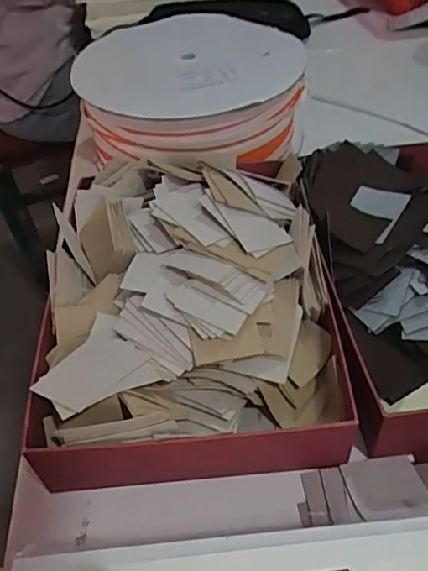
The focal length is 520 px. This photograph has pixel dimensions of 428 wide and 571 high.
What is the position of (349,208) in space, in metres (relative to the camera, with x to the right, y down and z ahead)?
(0.123, -0.070, 0.476)

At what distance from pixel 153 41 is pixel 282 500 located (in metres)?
0.54

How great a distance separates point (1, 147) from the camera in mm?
1203

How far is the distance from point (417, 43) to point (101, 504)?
0.80 meters

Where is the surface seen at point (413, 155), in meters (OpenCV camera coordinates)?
(0.201, -0.130, 0.526)

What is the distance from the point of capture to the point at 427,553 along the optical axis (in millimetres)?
272

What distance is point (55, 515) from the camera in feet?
1.17

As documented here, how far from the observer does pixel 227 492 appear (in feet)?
1.17

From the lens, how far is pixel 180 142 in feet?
1.77

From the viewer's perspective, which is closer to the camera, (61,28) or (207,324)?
(207,324)

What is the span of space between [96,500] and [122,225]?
212mm

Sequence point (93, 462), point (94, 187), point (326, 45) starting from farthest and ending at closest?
point (326, 45), point (94, 187), point (93, 462)

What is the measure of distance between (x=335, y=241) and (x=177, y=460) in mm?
229

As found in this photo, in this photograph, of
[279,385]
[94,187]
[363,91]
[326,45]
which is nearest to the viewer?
[279,385]

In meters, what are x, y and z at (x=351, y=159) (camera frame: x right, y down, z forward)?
(0.132, -0.122, 0.505)

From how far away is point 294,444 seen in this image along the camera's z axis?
0.33 meters

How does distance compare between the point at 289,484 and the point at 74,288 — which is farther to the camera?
the point at 74,288

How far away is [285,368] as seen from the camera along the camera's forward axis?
370 mm

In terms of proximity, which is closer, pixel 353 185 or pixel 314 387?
pixel 314 387

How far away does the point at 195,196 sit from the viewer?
430mm

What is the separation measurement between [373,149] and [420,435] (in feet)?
0.95

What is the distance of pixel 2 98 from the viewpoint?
1070mm

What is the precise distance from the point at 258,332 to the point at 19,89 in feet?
3.15
